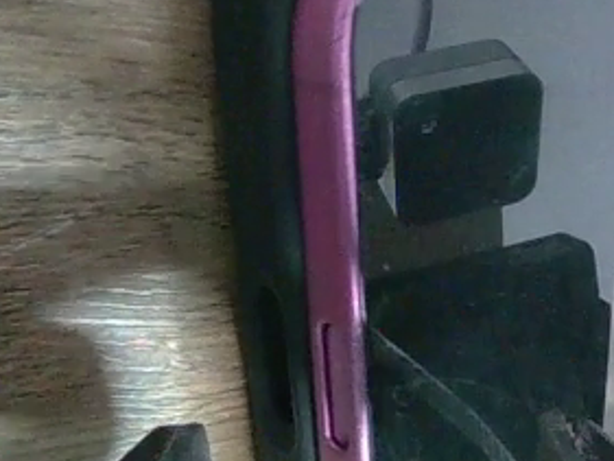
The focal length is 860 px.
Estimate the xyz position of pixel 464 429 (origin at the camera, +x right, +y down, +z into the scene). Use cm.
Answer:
(2.1, 2.6, 11.5)

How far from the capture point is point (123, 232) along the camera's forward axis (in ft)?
0.30

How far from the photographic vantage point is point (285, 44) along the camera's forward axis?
0.280ft

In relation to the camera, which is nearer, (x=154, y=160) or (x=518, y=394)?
(x=154, y=160)

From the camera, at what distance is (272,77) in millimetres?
86

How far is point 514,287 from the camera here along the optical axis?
11.4cm

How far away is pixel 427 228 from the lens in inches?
3.88

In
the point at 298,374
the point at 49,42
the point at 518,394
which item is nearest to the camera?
the point at 49,42

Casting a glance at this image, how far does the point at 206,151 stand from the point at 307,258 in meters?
0.02

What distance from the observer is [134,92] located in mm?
88

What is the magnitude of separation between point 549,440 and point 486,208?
0.03 metres

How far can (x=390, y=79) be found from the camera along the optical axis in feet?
0.29

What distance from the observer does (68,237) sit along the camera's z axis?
0.09 meters

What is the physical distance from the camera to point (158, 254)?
9.7 cm

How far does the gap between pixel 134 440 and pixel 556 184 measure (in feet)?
0.21

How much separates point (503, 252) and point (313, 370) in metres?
0.03

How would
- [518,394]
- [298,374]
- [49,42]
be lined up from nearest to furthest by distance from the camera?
[49,42]
[298,374]
[518,394]

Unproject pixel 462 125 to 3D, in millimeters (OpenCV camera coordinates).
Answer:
(18, -12, 98)

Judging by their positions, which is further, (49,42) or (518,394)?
(518,394)

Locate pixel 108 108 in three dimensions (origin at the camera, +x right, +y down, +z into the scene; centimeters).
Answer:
(-2.0, -1.2, 8.6)

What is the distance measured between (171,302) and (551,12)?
58mm
